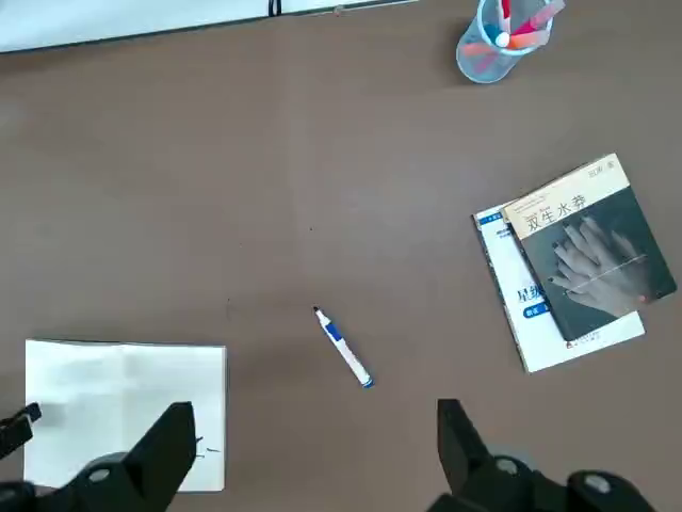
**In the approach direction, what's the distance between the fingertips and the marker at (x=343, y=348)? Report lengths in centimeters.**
Still 41.6 centimeters.

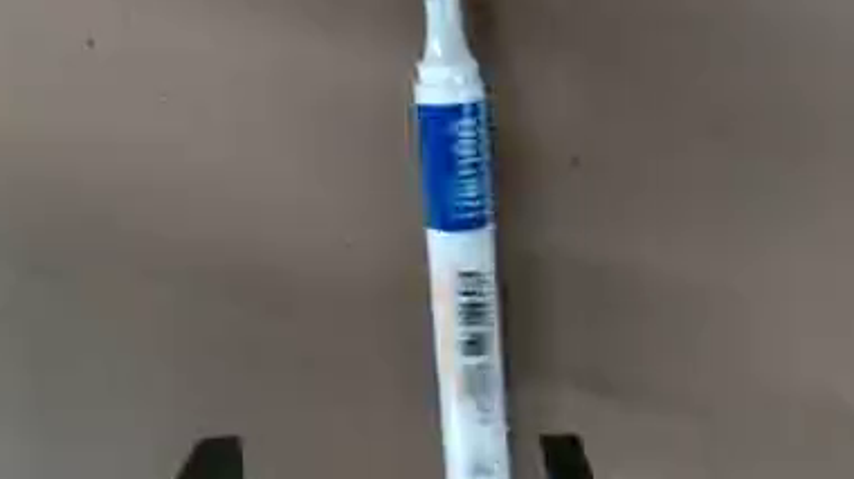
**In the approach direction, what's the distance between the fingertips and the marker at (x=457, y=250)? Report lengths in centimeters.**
Still 3.9 centimeters.

